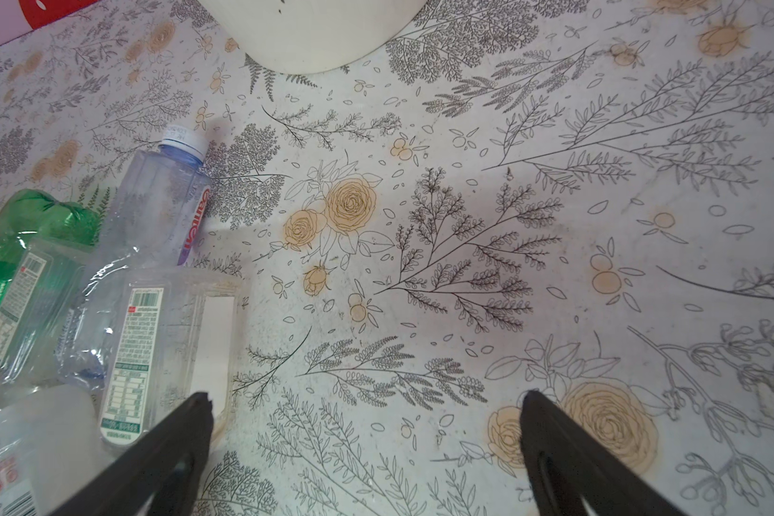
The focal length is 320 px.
[request] Moving the white label at (127, 388) and the green bottle at (33, 213) only sideways so that one eclipses the other as seen from the camera, which gets eclipsed, the green bottle at (33, 213) or the white label at (127, 388)?
[reply] The green bottle.
[request] If the gripper moved sideways into the green bottle at (33, 213), which side of the gripper, left or right, would trail behind the contact, as the camera sees it?
[reply] Right.
[request] Hit the white label at (127, 388) sideways toward the farthest side edge of the frame. Which way is that, right or left?
[reply] Right.
[request] When laying out callouts, which side of the white label at (127, 388), right or left, is farther from the gripper?
[reply] Left.
